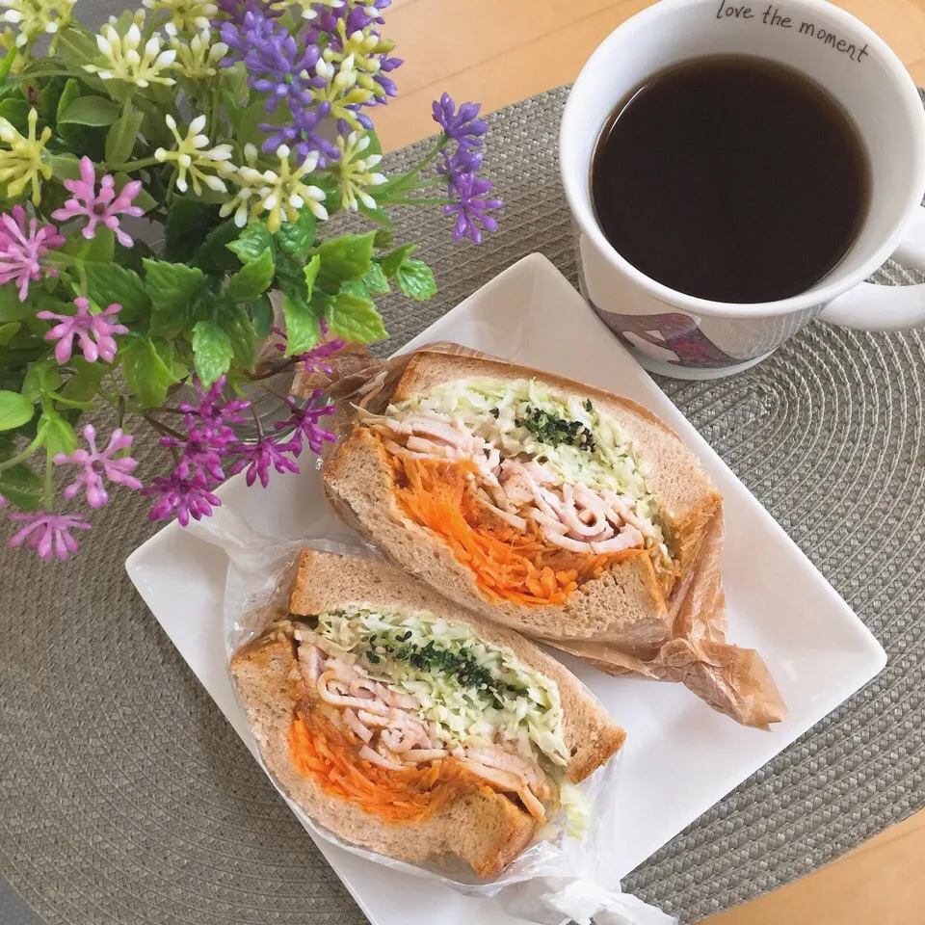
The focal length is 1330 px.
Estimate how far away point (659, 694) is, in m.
0.400
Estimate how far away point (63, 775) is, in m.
0.410
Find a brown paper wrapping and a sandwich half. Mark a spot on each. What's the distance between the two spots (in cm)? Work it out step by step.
Brown paper wrapping: at (686, 601), depth ≈ 38.7 cm
Sandwich half: at (416, 718), depth ≈ 39.0 cm
Difference in the image plane ≈ 8.6 cm
Depth difference = 39.0 − 38.7 = 0.3 cm
Total distance = √(difference in the image plane² + depth difference²) = √(8.6² + 0.3²) = 8.6 cm
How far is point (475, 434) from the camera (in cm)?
39.1
